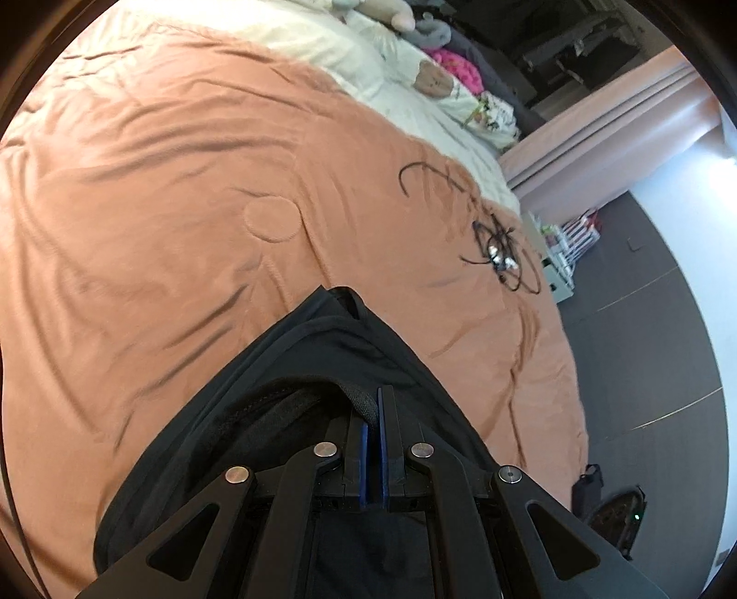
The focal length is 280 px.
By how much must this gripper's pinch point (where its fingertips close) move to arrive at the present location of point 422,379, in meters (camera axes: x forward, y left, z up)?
(0.118, -0.047, -0.021)

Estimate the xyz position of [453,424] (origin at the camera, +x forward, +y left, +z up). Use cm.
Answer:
(24.6, -7.7, -10.0)

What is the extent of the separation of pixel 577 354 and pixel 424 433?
62.84 inches

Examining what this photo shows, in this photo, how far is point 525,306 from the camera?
1.537 ft

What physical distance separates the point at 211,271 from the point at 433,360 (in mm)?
225

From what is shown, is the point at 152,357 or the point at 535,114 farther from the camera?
the point at 535,114

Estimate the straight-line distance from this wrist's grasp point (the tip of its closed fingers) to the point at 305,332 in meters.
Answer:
0.09

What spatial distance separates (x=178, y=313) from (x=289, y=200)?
0.15 m

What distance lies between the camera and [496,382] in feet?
1.12

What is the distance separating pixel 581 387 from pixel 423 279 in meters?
1.40

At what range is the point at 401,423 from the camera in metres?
0.09

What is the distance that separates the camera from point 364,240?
28.0cm

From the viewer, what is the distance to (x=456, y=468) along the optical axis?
0.07m

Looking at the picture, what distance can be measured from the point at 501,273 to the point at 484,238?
7.3cm

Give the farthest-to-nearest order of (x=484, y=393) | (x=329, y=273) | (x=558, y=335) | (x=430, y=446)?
(x=558, y=335) > (x=484, y=393) > (x=329, y=273) > (x=430, y=446)

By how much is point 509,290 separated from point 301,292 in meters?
0.38

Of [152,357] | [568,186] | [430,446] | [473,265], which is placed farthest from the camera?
[568,186]

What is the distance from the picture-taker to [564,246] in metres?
1.13

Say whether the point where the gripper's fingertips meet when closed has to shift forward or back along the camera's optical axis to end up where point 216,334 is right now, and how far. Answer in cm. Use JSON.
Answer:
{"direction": "forward", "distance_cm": 4.4}

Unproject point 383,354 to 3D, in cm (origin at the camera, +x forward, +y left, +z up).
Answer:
(23.5, -1.0, -3.0)

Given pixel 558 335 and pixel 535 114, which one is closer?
pixel 558 335

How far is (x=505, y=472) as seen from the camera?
6.2 cm

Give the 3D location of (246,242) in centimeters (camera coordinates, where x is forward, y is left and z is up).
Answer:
(21.0, 10.2, 6.2)

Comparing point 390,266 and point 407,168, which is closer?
point 390,266

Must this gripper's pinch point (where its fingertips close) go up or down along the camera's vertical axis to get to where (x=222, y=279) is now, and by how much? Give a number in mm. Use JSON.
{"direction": "up", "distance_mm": 64}

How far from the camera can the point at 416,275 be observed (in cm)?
31.0

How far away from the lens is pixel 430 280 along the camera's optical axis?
0.32 m
